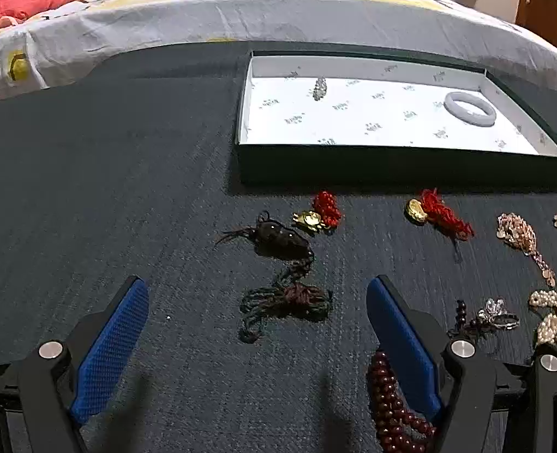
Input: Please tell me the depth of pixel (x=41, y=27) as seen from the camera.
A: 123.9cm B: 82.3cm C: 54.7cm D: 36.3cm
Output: C: 54.7cm
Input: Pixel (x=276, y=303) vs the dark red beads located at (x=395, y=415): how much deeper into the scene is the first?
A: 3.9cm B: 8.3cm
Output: A: 3.9cm
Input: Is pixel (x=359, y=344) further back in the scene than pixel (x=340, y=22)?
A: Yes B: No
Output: B: No
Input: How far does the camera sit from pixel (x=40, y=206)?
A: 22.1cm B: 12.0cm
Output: A: 22.1cm
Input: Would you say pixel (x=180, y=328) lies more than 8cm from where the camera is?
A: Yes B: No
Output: A: Yes
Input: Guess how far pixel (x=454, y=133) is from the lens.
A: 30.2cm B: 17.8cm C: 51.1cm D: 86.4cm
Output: A: 30.2cm
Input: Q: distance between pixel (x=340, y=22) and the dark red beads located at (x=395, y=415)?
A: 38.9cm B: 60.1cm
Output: B: 60.1cm
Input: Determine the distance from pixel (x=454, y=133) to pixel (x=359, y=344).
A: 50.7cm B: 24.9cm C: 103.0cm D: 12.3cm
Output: B: 24.9cm
